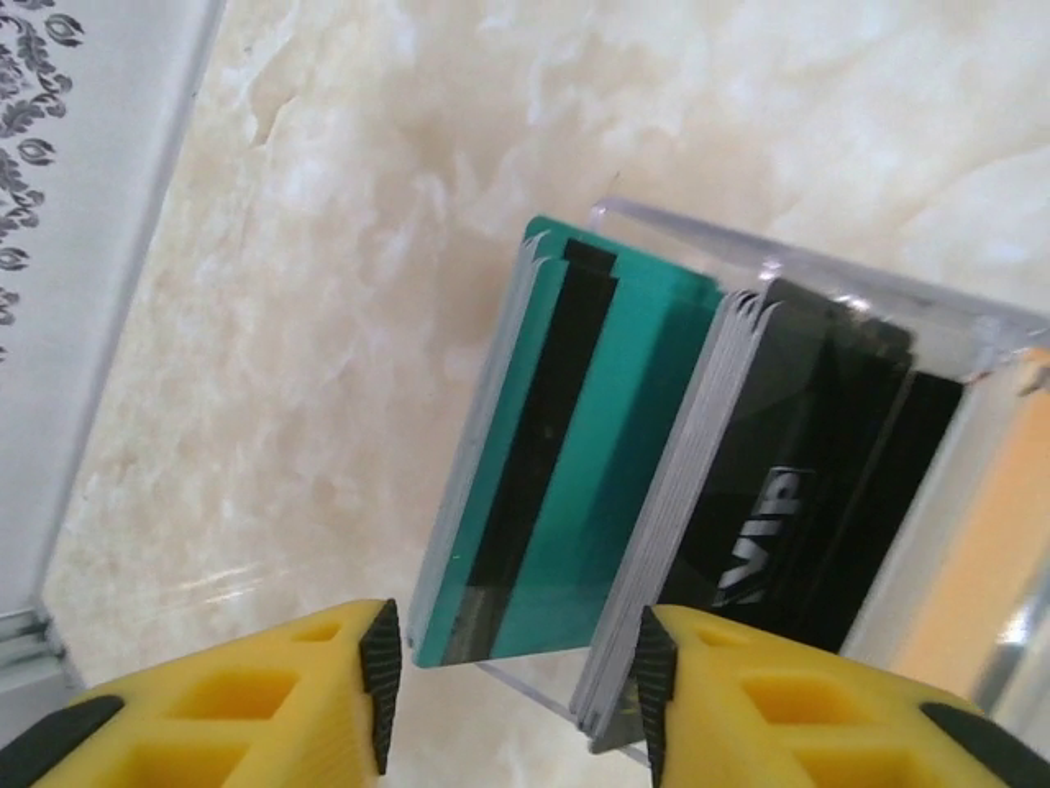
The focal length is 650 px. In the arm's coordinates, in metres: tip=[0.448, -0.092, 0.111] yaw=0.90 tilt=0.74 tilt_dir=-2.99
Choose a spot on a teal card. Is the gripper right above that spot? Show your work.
Teal card: pixel (565, 444)
Spot straight below the gripper: (608, 590)
Gap right in the picture ≈ -0.011 m
Gap up in the picture ≈ 0.026 m
Picture right, in the arm's axes = (cos(yaw), sin(yaw)) = (cos(0.90), sin(0.90)) = (0.622, 0.783)
Picture up, in the arm's axes = (-sin(yaw), cos(yaw)) = (-0.783, 0.622)
Move = gap right · picture right + gap up · picture up = -0.011 · (0.622, 0.783) + 0.026 · (-0.783, 0.622) = (-0.027, 0.008) m
New position = tip + move = (0.448, -0.092) + (-0.027, 0.008) = (0.421, -0.084) m
Distance to move = √((-0.027)² + 0.008²) = 0.028 m
Lined up (within 0.02 m)? 0.028 ≥ 0.02, so no
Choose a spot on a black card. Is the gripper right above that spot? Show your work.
Black card: pixel (806, 491)
Spot straight below the gripper: (608, 590)
Gap right in the picture ≈ 0.029 m
Gap up in the picture ≈ 0.018 m
Picture right, in the arm's axes = (cos(yaw), sin(yaw)) = (cos(0.90), sin(0.90)) = (0.622, 0.783)
Picture up, in the arm's axes = (-sin(yaw), cos(yaw)) = (-0.783, 0.622)
Move = gap right · picture right + gap up · picture up = 0.029 · (0.622, 0.783) + 0.018 · (-0.783, 0.622) = (0.004, 0.034) m
New position = tip + move = (0.448, -0.092) + (0.004, 0.034) = (0.452, -0.058) m
Distance to move = √(0.004² + 0.034²) = 0.034 m
Lined up (within 0.02 m)? 0.034 ≥ 0.02, so no
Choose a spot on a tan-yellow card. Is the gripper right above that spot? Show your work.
Tan-yellow card: pixel (985, 544)
Spot straight below the gripper: (608, 590)
Gap right in the picture ≈ 0.058 m
Gap up in the picture ≈ 0.013 m
Picture right, in the arm's axes = (cos(yaw), sin(yaw)) = (cos(0.90), sin(0.90)) = (0.622, 0.783)
Picture up, in the arm's axes = (-sin(yaw), cos(yaw)) = (-0.783, 0.622)
Move = gap right · picture right + gap up · picture up = 0.058 · (0.622, 0.783) + 0.013 · (-0.783, 0.622) = (0.026, 0.054) m
New position = tip + move = (0.448, -0.092) + (0.026, 0.054) = (0.474, -0.038) m
Distance to move = √(0.026² + 0.054²) = 0.060 m
Lined up (within 0.02 m)? 0.060 ≥ 0.02, so no
